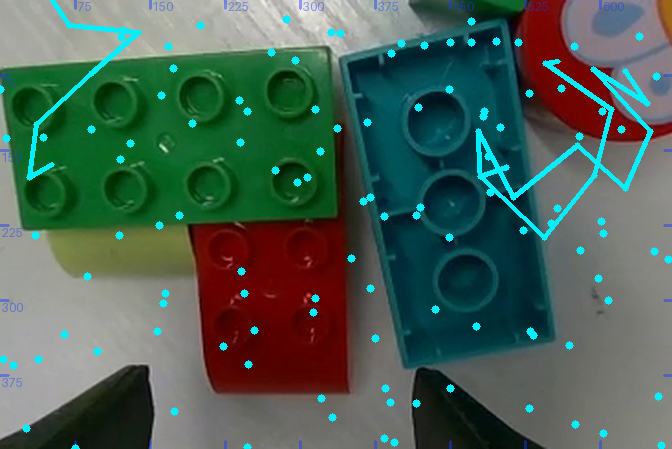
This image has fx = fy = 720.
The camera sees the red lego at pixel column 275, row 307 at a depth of 15 centimeters.
